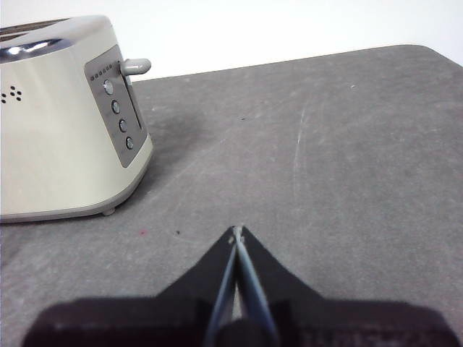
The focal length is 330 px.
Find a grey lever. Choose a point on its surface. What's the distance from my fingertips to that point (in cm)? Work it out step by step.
Where the fingertips would meet: pixel (239, 250), depth ≈ 12.3 cm
Grey lever: pixel (135, 66), depth ≈ 34.3 cm
Forward = object depth - fingertip depth = 34.3 - 12.3 = 22.0 cm
Right of the fingertips ≈ -10.7 cm
Down from the fingertips ≈ -14.0 cm
Total distance = √(forward² + right² + down²) = √(22.0² + (-10.7)² + (-14.0)²) = 28.2 cm
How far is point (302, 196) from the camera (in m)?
0.338
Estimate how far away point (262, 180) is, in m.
0.373
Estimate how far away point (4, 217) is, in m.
0.350
